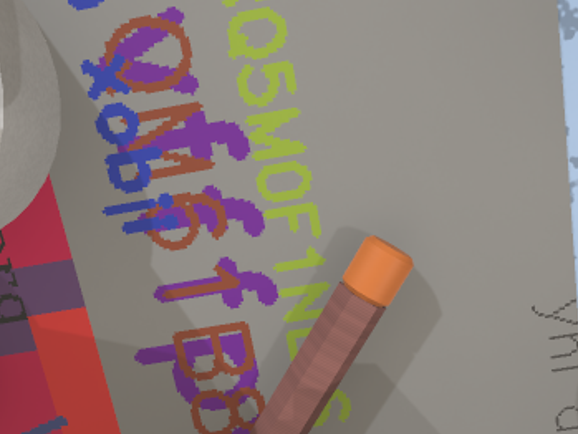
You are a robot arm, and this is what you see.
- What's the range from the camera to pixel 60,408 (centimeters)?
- 11.5 centimetres
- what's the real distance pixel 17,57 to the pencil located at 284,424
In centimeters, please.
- 7.8 centimetres
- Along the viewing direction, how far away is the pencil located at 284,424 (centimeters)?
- 10.2 centimetres
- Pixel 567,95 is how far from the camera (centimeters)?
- 10.3 centimetres
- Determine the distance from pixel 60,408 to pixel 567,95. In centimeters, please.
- 11.9 centimetres
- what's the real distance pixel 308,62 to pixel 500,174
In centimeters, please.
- 4.2 centimetres
